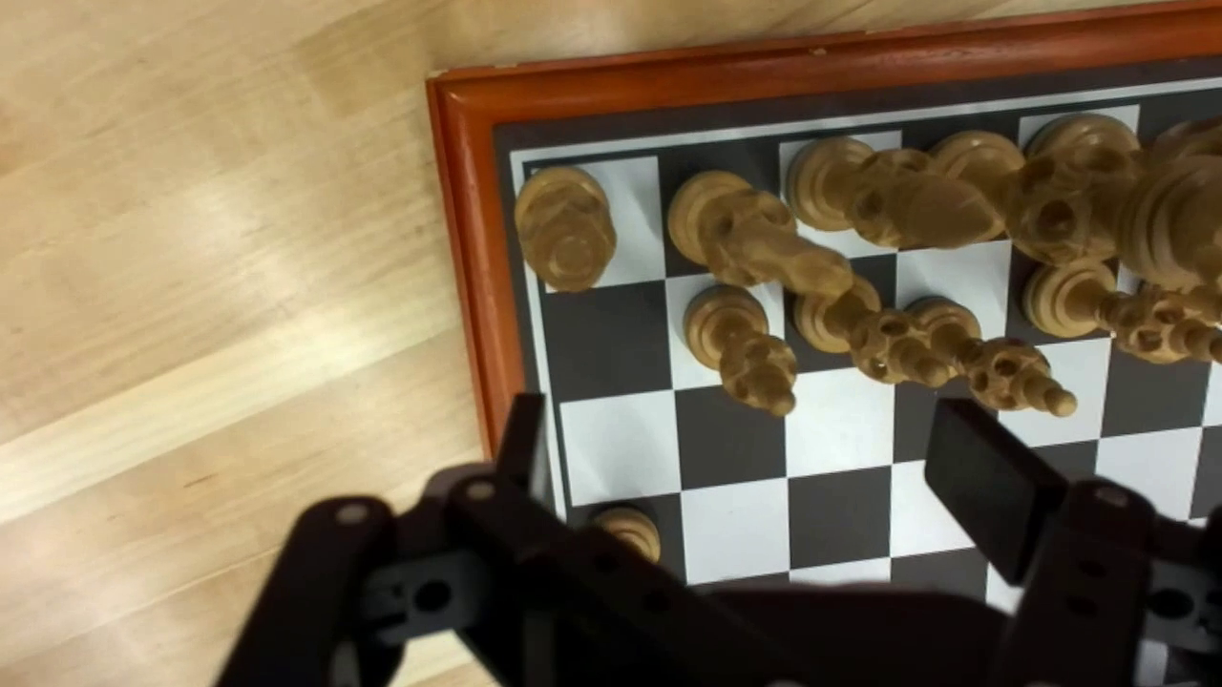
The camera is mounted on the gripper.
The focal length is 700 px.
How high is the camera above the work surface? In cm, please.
It's 25.1 cm up.
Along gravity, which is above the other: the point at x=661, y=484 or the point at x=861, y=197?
The point at x=861, y=197 is higher.
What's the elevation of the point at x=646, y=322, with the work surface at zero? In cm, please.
It's 2.1 cm up.
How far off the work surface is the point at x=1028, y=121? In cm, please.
Its height is 2.2 cm.
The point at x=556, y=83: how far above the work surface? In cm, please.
It's 1.6 cm up.
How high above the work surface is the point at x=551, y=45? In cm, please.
Its height is 0.0 cm.
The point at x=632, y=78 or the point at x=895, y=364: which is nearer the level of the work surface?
The point at x=632, y=78 is lower.
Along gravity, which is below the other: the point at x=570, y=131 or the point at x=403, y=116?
The point at x=403, y=116 is lower.
